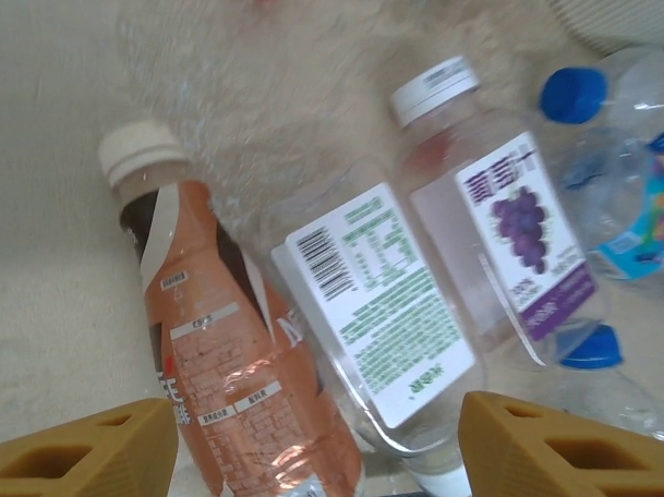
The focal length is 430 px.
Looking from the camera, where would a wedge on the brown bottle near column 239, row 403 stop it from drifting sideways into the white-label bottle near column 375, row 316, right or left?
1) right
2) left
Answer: 1
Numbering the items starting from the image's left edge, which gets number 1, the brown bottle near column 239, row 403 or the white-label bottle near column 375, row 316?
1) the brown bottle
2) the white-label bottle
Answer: 1
